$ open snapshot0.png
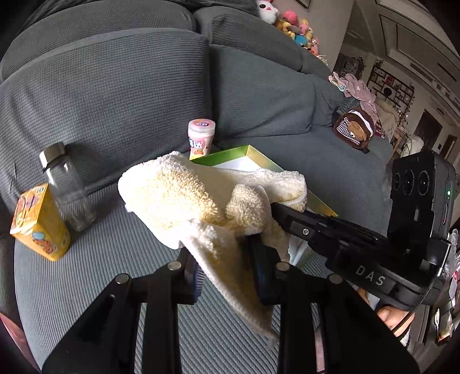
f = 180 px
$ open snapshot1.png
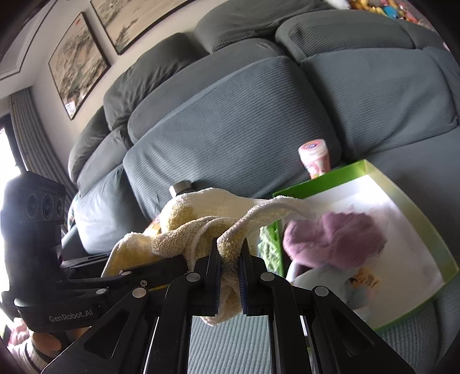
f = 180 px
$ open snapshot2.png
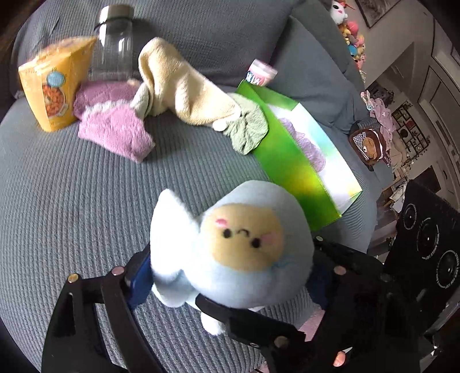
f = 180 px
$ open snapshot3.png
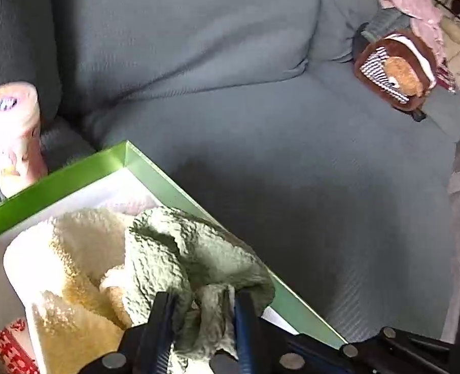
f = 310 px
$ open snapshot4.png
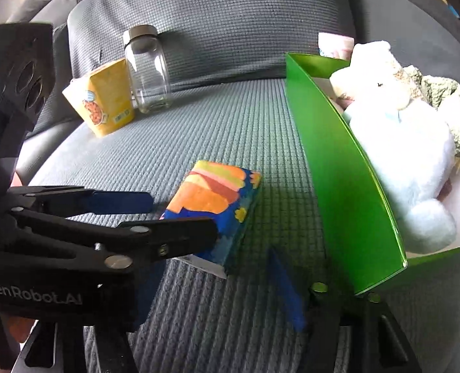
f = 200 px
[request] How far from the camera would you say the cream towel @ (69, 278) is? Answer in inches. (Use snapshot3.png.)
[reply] Approx. 6.3 inches
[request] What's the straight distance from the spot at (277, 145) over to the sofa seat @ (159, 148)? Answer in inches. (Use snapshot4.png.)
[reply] Approx. 5.4 inches
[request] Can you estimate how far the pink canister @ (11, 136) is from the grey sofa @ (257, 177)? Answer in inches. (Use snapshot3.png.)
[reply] Approx. 12.0 inches
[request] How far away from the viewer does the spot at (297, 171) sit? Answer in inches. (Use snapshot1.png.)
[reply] Approx. 16.7 inches
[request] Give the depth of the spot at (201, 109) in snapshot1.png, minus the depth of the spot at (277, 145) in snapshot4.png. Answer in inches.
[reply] 9.5 inches
